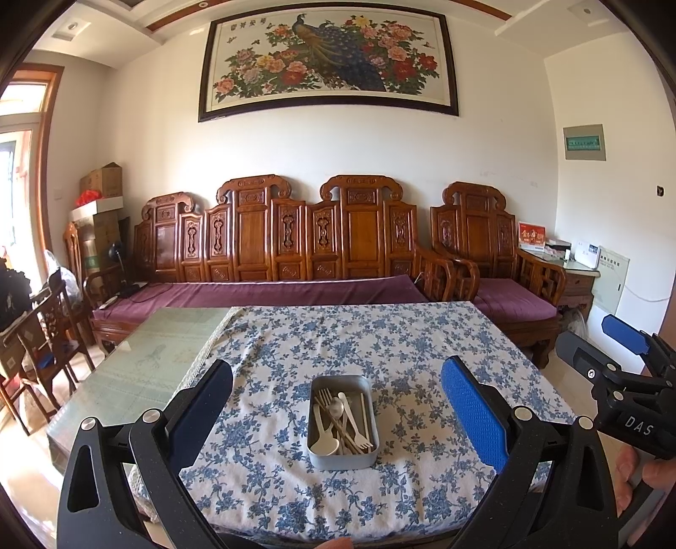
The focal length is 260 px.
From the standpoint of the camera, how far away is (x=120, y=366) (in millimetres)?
569

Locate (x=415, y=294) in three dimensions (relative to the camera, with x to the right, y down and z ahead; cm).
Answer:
(40.9, 4.0, 132.7)

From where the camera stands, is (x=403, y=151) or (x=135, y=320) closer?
(x=135, y=320)

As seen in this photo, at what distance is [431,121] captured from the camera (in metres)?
1.405

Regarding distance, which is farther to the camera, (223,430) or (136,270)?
(136,270)

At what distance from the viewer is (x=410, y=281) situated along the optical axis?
1.513m

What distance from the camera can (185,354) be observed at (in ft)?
2.204

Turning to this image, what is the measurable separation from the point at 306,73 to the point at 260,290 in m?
1.457

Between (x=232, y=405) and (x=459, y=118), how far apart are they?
200.5cm

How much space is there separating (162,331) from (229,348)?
0.319m

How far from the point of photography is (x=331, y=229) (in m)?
1.579

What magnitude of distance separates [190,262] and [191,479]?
5.180ft

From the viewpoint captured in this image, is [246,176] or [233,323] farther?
[246,176]

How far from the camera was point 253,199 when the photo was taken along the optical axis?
5.075 ft

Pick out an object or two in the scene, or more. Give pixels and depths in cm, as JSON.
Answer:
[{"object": "blue-flowered cloth", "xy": [380, 337], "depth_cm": 78.2}, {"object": "white spoon", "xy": [324, 443], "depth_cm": 40.4}, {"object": "grey metal tray", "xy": [343, 460], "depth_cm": 35.6}, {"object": "metal spoon", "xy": [336, 406], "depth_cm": 48.2}, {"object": "armchair", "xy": [499, 270], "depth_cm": 158.8}]

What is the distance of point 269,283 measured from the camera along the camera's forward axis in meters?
1.544

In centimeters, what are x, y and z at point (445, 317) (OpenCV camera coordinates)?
(39.3, 11.0, 89.2)

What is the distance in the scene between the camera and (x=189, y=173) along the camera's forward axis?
150.3 centimetres
